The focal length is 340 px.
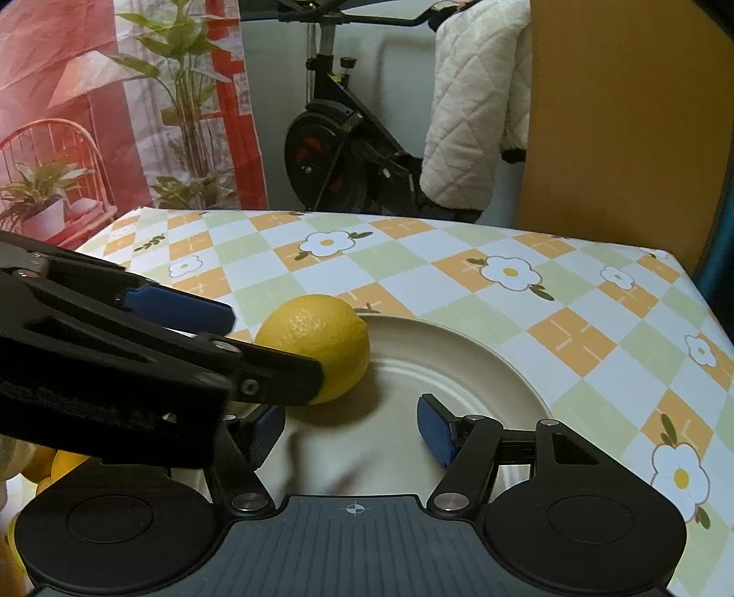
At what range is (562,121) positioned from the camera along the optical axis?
34.3 centimetres

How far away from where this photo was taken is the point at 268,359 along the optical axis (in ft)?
0.34

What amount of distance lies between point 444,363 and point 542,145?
1.329 ft

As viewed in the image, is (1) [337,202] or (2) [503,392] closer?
(2) [503,392]

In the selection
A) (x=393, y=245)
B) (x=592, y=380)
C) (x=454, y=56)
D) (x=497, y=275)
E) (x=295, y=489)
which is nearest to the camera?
(x=295, y=489)

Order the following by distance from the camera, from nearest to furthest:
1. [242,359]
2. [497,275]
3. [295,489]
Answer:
[242,359] < [295,489] < [497,275]

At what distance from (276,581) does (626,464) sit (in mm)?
193

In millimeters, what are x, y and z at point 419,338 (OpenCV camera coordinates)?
(38, 10, 194)

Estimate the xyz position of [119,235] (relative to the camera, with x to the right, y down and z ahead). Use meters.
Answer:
(-0.368, -0.135, 0.436)

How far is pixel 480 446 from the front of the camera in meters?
0.08

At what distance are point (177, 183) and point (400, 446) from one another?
100.6 cm

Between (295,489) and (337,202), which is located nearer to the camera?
(295,489)

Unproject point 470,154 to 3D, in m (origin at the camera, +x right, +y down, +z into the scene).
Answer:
(0.227, -0.324, 0.582)

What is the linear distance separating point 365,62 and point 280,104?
1.357ft

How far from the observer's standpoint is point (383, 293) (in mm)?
267

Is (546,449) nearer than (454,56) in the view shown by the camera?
Yes

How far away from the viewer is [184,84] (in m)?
0.71

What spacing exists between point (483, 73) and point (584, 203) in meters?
0.30

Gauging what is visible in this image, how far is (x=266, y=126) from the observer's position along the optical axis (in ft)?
4.16

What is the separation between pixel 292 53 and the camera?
1.14 metres

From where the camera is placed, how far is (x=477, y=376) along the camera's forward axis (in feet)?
0.57

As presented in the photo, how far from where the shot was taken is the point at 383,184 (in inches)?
42.54

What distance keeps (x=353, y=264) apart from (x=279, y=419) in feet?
0.66
